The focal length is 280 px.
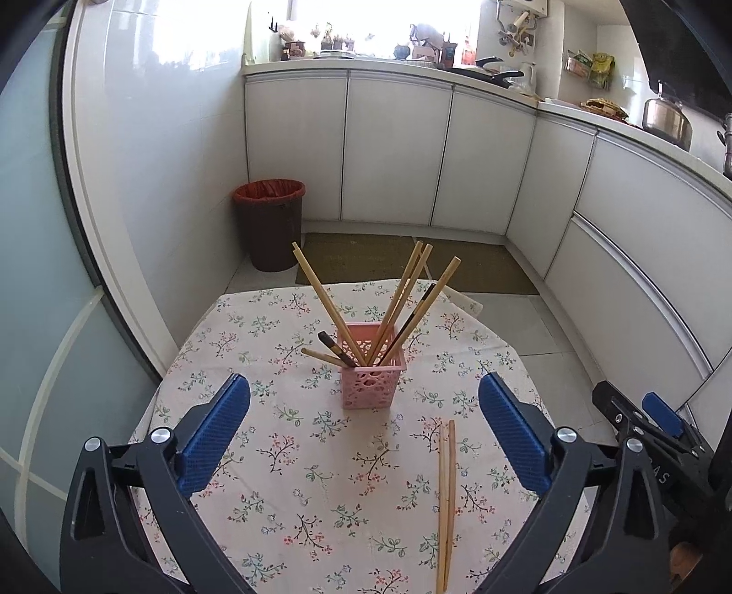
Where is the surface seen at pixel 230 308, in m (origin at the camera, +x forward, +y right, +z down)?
(0.493, -0.258, 0.018)

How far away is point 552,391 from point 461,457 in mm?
582

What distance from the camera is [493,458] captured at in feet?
1.02

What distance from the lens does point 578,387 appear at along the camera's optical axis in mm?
693

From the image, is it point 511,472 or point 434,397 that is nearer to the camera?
point 511,472

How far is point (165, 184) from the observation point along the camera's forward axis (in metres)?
0.50

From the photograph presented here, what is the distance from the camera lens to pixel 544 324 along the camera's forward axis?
0.91 m

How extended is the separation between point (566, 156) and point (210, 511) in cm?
132.8

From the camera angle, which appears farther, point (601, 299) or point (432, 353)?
point (601, 299)

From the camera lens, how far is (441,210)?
1.19 metres

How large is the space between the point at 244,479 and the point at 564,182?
122.0 cm

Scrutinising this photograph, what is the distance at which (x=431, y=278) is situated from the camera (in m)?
1.07

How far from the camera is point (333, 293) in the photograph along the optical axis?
535mm

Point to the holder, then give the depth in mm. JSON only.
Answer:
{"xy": [373, 382], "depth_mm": 334}

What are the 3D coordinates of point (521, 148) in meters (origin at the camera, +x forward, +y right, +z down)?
(0.971, 0.682, -0.659)

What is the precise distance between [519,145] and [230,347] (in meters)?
1.28

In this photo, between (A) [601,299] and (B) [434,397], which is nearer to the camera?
(B) [434,397]

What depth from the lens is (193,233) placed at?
2.200 ft
